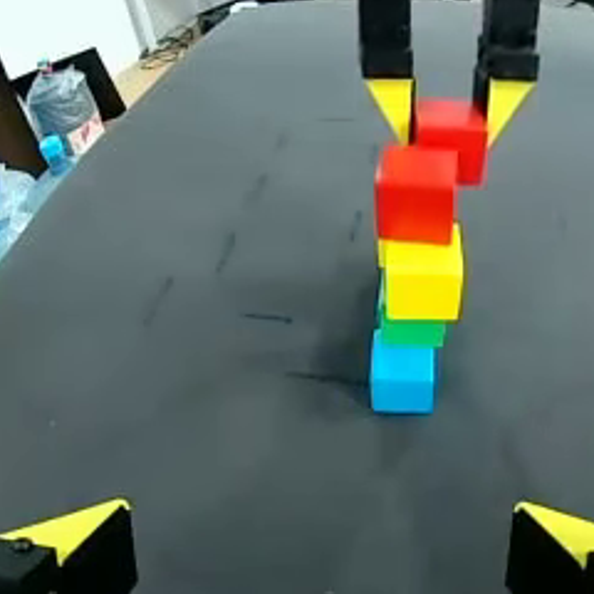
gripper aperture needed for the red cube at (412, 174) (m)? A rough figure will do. roughly 0.03 metres
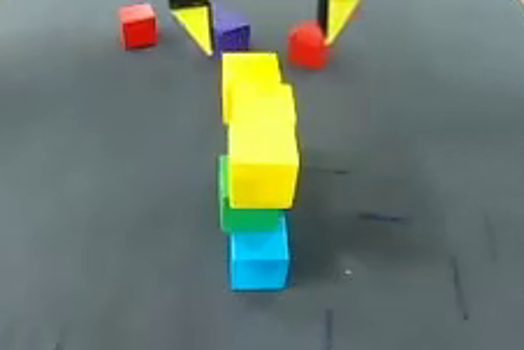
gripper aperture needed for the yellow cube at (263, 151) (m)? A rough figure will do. roughly 0.03 metres
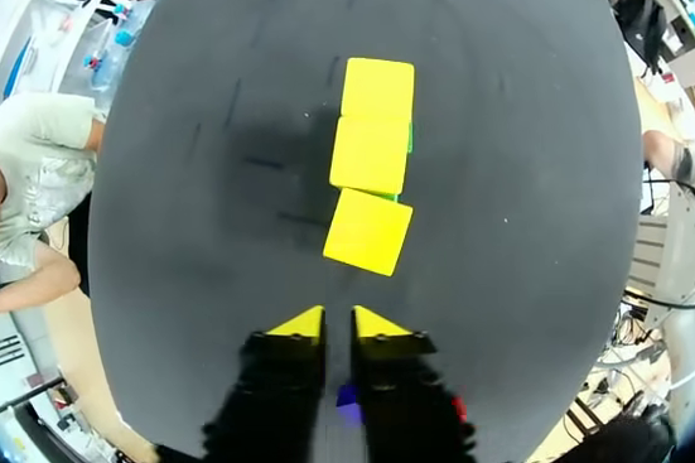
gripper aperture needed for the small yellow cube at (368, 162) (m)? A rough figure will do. roughly 0.03 metres
